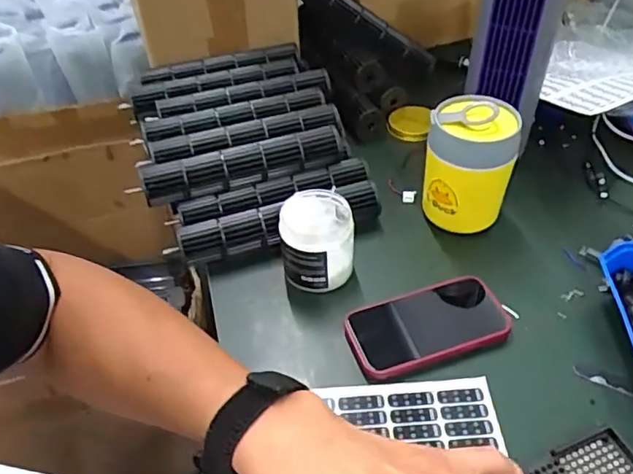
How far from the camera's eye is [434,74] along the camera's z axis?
0.918 meters

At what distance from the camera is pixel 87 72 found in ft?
4.355

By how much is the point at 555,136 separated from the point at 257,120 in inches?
16.57

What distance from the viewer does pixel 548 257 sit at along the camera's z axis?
0.616 m

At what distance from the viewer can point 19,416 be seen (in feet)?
2.685

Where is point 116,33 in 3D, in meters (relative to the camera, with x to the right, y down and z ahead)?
(-0.449, -0.458, 1.255)

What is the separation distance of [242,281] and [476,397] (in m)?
0.281

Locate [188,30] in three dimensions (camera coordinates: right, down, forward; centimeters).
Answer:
(-18.9, -30.4, 82.4)

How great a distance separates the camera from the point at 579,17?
3.035ft

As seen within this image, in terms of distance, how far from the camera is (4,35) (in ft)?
4.133

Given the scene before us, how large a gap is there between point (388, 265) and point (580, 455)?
0.264 meters

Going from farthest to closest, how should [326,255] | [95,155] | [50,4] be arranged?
[50,4], [95,155], [326,255]

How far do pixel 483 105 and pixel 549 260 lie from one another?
185 millimetres

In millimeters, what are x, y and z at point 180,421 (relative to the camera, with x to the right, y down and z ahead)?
(-80, 109, 329)

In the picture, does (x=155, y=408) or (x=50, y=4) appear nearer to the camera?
(x=155, y=408)

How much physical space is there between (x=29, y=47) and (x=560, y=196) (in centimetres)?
120.6

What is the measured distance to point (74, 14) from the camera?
4.306 ft

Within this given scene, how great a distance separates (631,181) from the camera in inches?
27.66

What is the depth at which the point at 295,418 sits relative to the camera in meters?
0.289

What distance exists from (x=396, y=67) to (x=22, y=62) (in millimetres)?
889

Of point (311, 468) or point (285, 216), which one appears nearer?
point (311, 468)

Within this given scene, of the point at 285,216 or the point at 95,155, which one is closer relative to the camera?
the point at 285,216

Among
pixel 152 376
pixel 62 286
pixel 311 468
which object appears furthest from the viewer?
pixel 62 286
